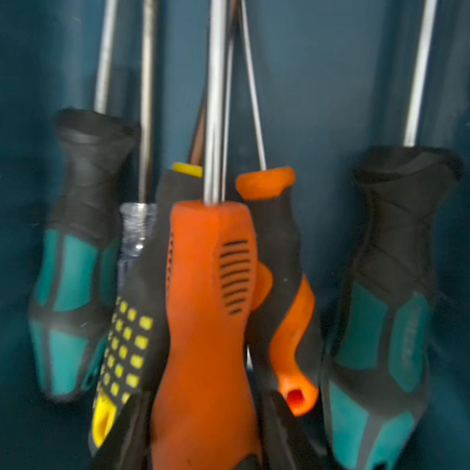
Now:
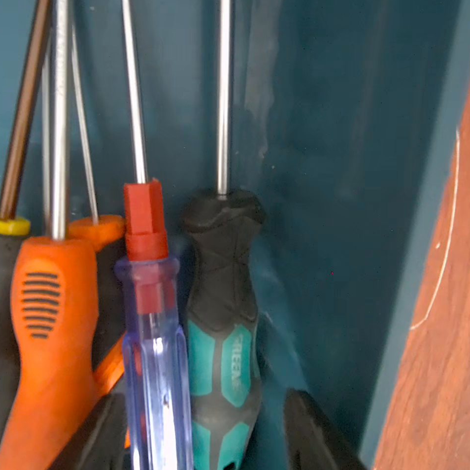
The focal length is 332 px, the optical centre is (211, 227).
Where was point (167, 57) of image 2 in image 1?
[360, 4]
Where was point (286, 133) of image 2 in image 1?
out of view
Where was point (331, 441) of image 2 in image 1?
on the gripper
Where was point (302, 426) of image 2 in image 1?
on the gripper
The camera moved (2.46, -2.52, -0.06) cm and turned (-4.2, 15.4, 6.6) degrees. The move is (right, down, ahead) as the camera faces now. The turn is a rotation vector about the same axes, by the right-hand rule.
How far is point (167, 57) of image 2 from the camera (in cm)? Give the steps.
Match in image 1: (360, 4)
Lens distortion: small, but non-square pixels can throw off triangulation
Depth by eye ≈ 10.8 cm
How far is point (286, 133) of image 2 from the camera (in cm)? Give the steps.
Match in image 1: out of view, so can't triangulate
Depth by eye ≈ 11.6 cm
